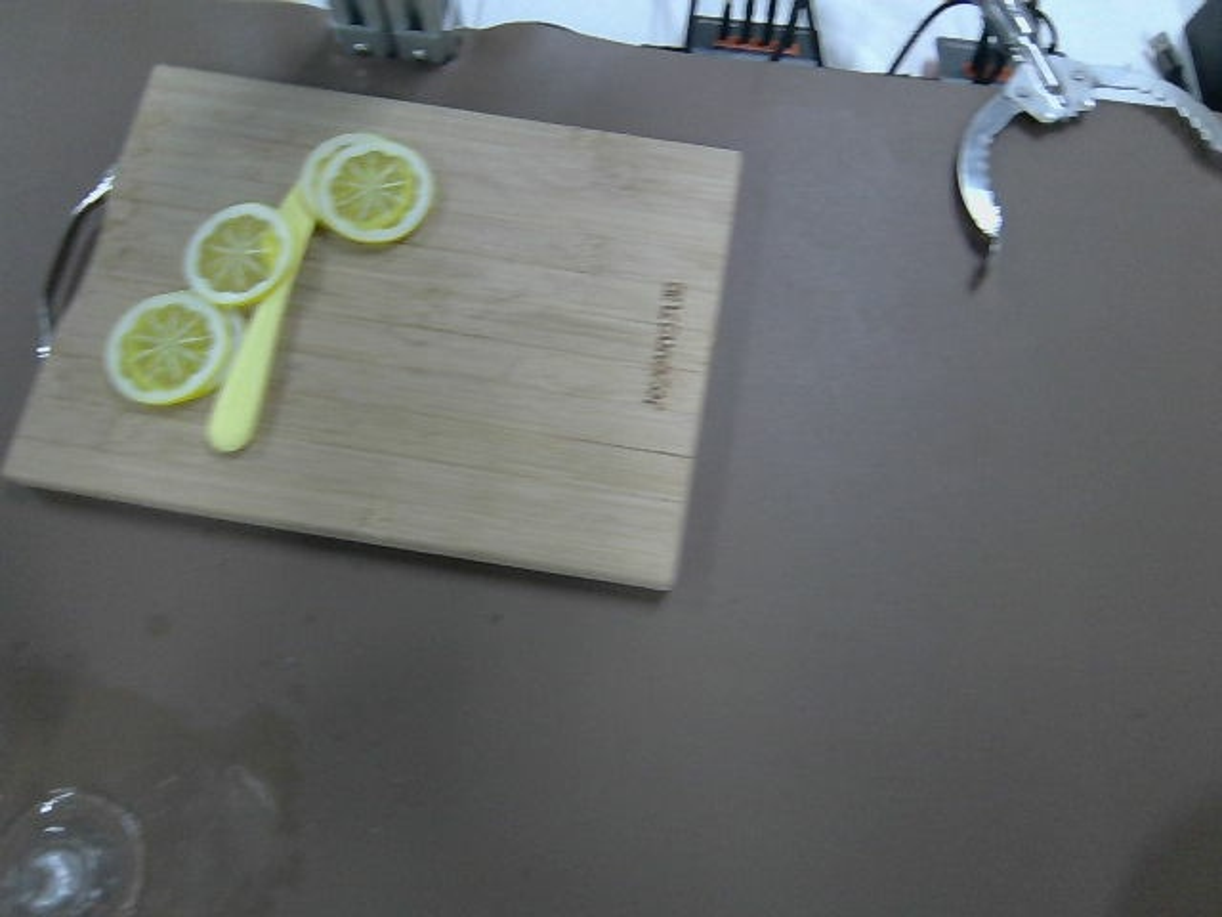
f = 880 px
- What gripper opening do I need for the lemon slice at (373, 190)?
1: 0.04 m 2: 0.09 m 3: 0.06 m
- 3: 0.06 m
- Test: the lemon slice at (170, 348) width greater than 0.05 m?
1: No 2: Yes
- 2: Yes
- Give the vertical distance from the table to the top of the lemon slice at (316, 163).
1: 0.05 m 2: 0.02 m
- 2: 0.02 m
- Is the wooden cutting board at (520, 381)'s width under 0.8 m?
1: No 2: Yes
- 2: Yes
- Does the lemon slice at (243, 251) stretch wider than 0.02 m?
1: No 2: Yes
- 2: Yes
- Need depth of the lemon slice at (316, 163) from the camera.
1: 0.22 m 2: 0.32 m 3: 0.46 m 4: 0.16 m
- 3: 0.46 m
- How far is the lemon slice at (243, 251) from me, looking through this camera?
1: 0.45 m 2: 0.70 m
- 1: 0.45 m
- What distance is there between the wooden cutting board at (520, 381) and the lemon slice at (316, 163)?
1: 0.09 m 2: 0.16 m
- 2: 0.16 m
